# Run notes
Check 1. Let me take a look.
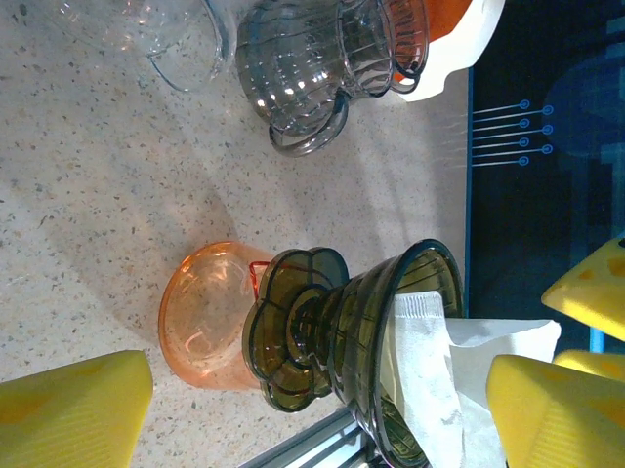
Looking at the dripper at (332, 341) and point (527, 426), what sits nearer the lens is point (527, 426).
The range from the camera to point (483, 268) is 76.8 centimeters.
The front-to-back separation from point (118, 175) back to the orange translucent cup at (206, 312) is 4.5 centimeters.
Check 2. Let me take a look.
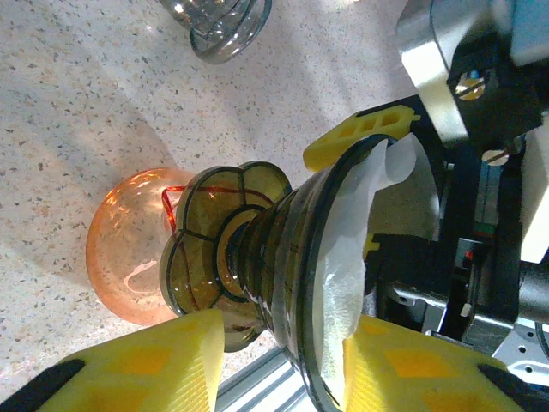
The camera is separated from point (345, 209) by 8.7 centimeters.
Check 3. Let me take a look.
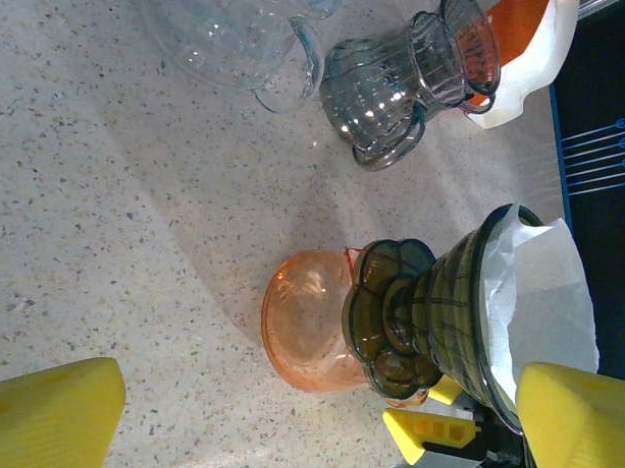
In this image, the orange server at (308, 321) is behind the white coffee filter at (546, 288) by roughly 11.6 centimeters.
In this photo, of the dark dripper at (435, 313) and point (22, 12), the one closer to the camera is the dark dripper at (435, 313).
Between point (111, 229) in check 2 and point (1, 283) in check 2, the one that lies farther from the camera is point (111, 229) in check 2.
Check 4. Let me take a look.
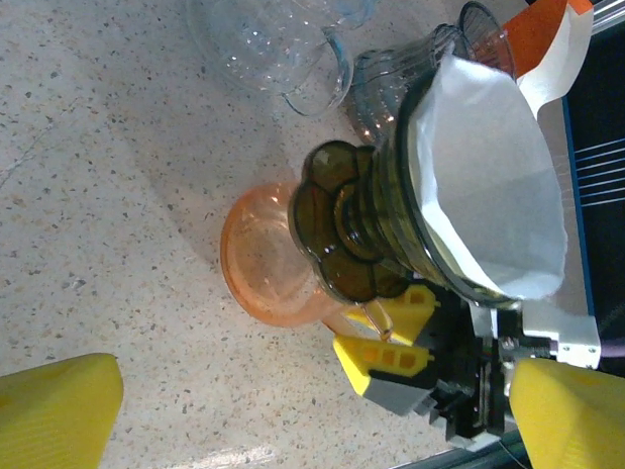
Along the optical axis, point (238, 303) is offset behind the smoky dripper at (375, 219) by 10.5 centimeters.
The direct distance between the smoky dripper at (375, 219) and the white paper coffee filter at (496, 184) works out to 4.7 centimeters.
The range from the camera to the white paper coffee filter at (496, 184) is 14.8 centimeters.
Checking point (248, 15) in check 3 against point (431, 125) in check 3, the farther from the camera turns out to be point (431, 125) in check 3.
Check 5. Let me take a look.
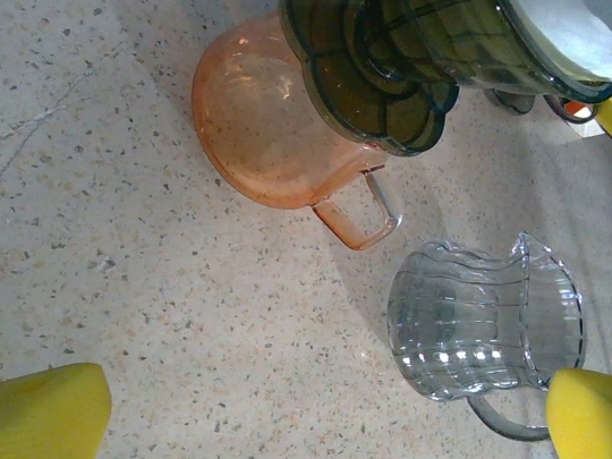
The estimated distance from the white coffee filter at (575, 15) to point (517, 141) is 36.5 centimeters.
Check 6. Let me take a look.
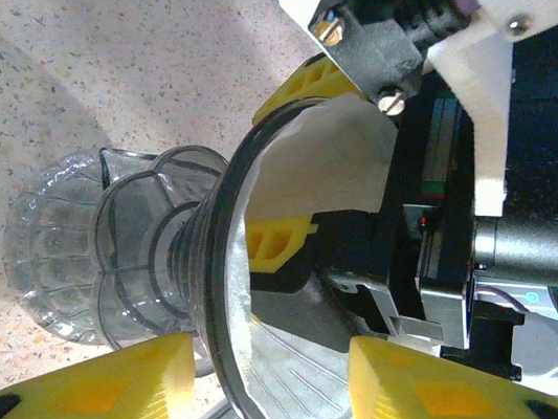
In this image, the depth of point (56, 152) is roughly 22.5 centimeters.
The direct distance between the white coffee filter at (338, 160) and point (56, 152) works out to 17.8 centimeters.
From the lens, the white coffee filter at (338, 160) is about 12.1 centimeters away.
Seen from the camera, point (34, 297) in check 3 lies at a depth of 19.8 centimeters.
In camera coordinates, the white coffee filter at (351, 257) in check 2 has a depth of 8.4 centimeters.
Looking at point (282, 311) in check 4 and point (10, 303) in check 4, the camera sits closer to point (10, 303) in check 4.
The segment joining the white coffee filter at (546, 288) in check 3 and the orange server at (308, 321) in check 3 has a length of 16.8 centimeters.
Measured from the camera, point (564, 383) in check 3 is 7.6 centimeters away.
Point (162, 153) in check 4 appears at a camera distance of 25.2 centimeters.
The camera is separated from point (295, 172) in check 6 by 12.3 centimeters.
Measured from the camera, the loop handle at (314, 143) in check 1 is 26.6 centimeters away.
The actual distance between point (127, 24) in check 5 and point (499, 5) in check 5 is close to 18.1 centimeters.
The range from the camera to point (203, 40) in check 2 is 21.1 centimeters.
